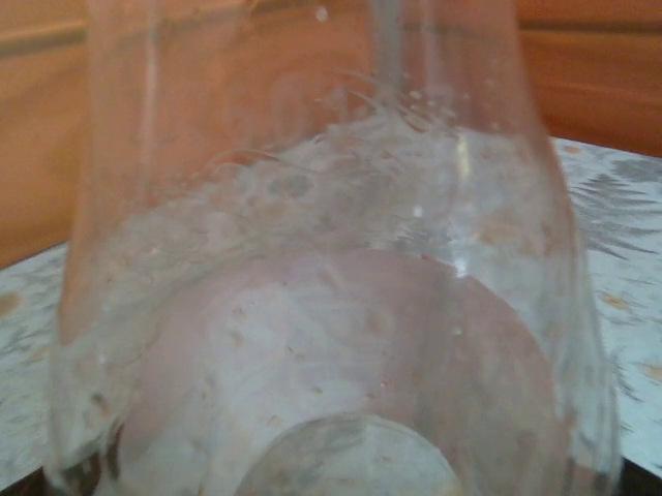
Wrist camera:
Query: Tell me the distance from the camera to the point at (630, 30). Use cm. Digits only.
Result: 46
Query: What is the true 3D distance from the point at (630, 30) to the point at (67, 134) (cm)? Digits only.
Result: 65
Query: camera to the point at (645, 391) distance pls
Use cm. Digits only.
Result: 23
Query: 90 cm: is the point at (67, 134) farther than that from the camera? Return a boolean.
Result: False
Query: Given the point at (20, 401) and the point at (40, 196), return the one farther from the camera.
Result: point at (40, 196)
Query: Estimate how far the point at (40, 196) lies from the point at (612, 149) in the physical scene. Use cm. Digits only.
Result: 66
